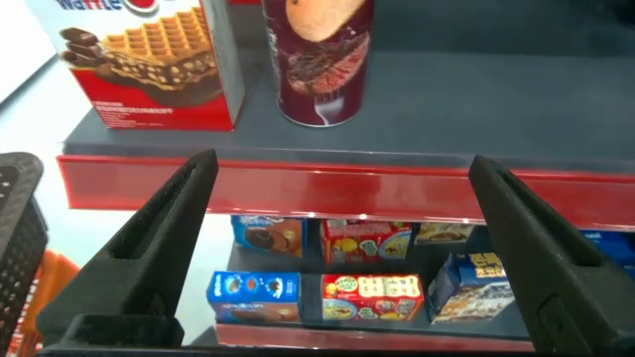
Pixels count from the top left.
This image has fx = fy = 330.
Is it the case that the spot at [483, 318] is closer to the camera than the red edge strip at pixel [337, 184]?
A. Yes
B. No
B. No

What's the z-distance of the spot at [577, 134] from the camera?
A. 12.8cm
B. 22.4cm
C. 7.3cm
B. 22.4cm

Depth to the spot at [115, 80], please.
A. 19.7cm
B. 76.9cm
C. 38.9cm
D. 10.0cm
A. 19.7cm

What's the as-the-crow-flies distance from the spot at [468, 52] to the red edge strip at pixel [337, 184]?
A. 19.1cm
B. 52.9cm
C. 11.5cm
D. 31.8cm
A. 19.1cm

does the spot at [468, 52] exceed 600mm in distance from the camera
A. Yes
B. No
B. No

